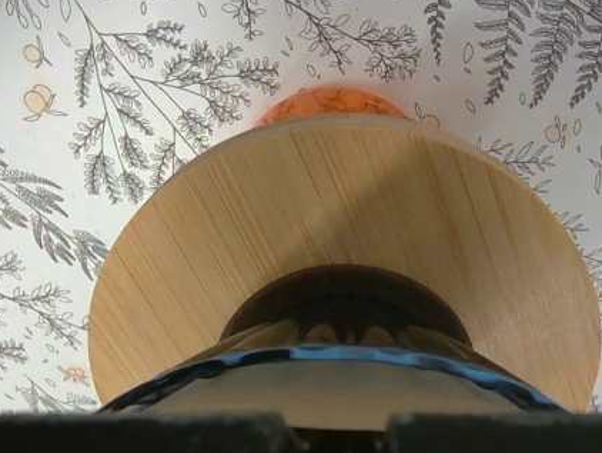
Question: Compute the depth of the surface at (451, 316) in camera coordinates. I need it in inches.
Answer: 4.6 inches

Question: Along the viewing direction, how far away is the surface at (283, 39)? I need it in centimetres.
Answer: 23.8 centimetres

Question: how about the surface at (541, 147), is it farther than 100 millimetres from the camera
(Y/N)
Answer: Y

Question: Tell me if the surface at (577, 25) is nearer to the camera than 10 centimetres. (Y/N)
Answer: N

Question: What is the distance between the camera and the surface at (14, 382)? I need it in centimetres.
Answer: 32.1 centimetres

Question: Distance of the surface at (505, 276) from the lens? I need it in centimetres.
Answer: 11.6 centimetres

